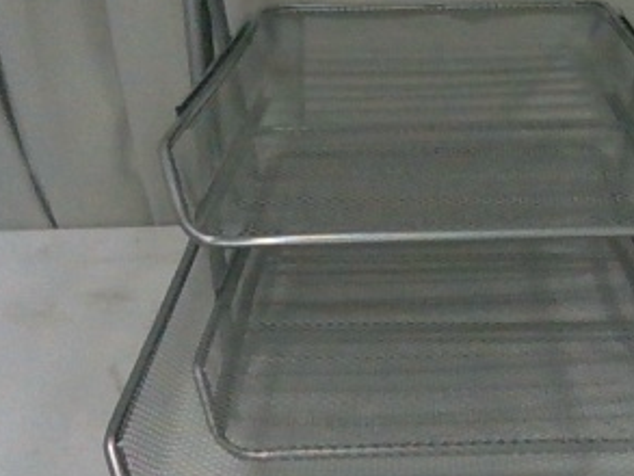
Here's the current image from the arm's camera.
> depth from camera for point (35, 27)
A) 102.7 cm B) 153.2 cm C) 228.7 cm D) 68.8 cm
D)
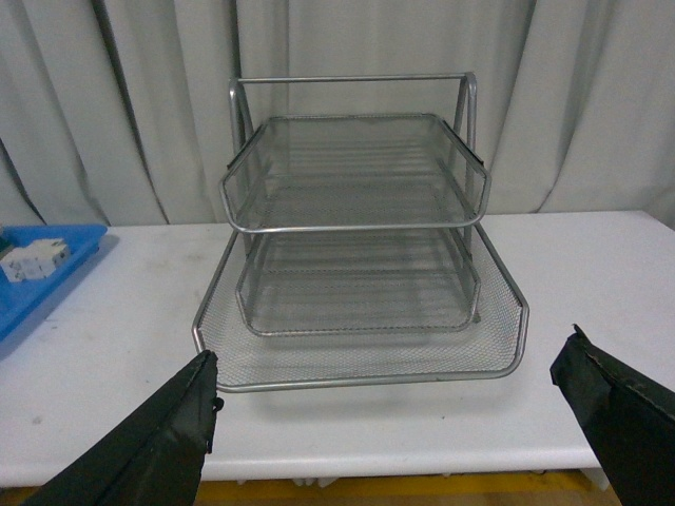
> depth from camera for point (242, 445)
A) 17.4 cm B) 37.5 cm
B)
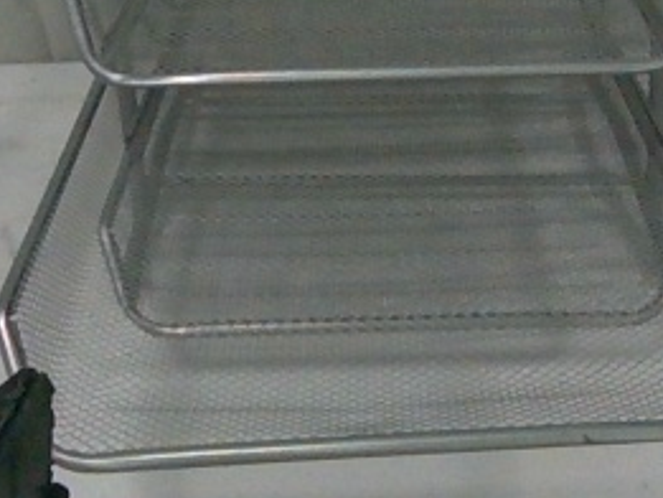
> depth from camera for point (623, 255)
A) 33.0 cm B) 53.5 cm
B)
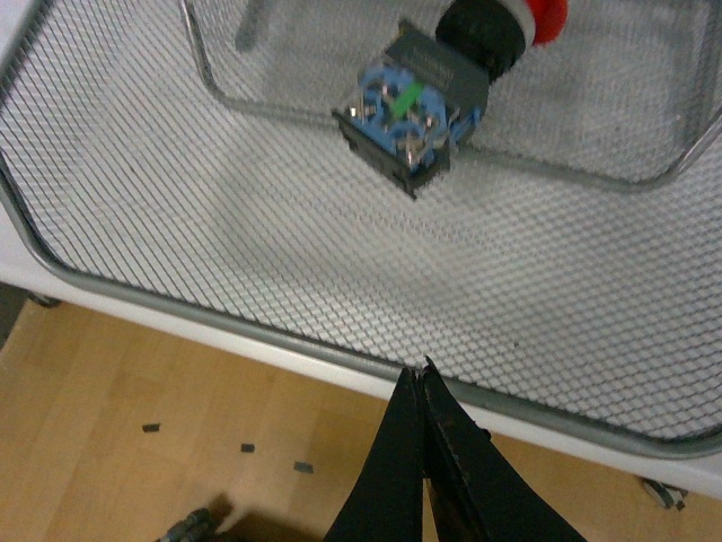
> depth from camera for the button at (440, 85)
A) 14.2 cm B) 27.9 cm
A)
